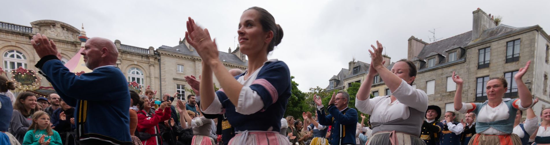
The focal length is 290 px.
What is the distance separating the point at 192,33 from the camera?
1683 mm

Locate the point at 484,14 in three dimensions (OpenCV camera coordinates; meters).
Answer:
(18.18, -5.00, 25.50)

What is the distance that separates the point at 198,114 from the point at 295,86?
67.9ft

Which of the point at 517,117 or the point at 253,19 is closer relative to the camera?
the point at 253,19

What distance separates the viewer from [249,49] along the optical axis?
1894mm

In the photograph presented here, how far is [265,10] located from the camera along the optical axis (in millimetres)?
1937

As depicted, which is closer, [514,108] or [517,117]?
[514,108]

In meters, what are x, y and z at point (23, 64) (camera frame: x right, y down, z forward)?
(-20.41, -0.65, 23.86)

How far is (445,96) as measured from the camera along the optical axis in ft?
83.9

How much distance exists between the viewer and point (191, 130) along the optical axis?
7773mm

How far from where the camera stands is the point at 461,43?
91.4ft

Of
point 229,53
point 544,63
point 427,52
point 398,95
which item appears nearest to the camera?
point 398,95

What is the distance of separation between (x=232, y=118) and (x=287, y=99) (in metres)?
0.37

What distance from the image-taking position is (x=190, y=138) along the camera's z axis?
7398 millimetres

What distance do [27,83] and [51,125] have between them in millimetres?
17497

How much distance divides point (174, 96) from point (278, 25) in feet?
15.8

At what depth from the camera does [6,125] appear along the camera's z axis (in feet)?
13.5

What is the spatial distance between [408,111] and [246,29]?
6.09 ft

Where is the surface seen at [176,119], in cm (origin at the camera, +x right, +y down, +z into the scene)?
(-269, 129, 801)

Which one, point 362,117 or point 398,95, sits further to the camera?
point 362,117

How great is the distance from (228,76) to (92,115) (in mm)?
1562

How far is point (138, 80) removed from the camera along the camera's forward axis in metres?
29.4

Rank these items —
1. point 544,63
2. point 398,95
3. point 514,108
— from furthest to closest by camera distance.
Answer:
point 544,63
point 514,108
point 398,95
